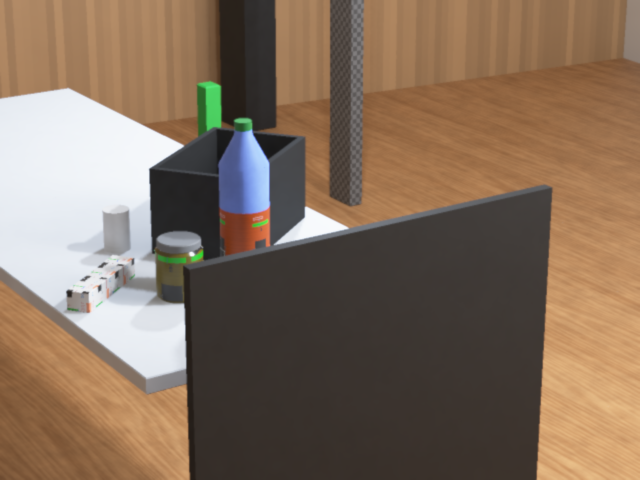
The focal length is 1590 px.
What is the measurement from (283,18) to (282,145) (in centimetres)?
332.6

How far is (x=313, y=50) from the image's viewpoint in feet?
21.474

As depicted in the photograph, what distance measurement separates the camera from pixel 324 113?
6.431m

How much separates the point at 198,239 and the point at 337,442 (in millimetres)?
476

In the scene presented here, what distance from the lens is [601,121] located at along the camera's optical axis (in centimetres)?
632.5

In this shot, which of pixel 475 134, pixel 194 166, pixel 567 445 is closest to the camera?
pixel 194 166

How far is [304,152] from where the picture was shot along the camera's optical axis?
3179 millimetres

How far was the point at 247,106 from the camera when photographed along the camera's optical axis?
6.130m

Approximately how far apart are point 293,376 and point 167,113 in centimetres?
397.6

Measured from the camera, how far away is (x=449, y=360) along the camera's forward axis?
262.4cm

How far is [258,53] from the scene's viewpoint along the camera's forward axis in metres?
6.088

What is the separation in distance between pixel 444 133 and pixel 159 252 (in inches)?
137.63

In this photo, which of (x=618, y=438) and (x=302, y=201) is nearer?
(x=302, y=201)

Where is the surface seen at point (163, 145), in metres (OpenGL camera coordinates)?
(-0.364, 0.220, -3.704)

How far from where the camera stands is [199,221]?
2973mm

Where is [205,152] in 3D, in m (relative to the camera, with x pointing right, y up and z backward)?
(-0.229, 0.175, -3.186)

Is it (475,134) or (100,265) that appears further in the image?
(475,134)
